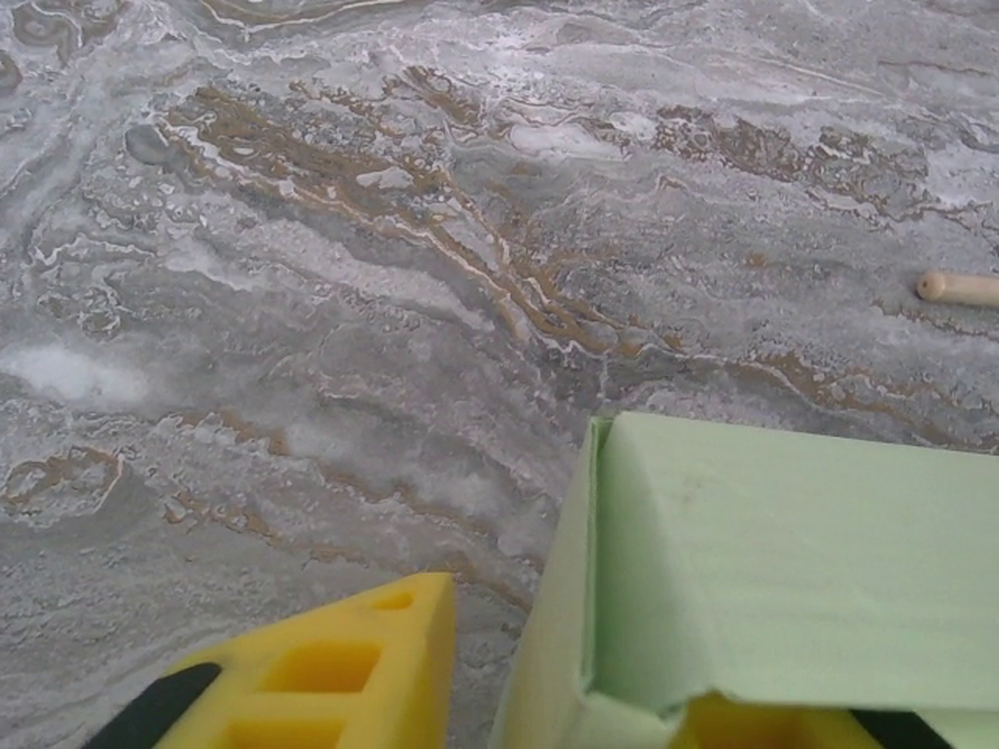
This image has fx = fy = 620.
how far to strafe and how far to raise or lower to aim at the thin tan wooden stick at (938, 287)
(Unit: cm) right: 14.6, up: 0.9
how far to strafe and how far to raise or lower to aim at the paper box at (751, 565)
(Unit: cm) right: 2.7, up: 2.2
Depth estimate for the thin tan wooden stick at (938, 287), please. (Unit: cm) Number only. 20.8
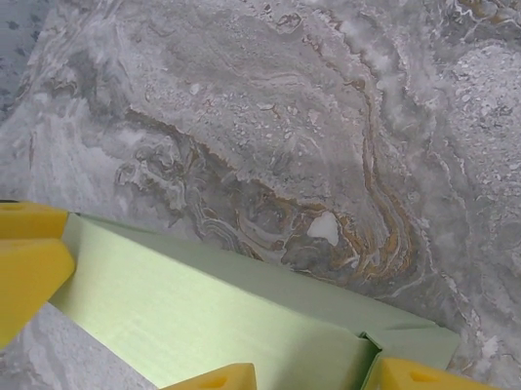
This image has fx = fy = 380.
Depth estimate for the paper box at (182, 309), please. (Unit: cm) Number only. 12.5
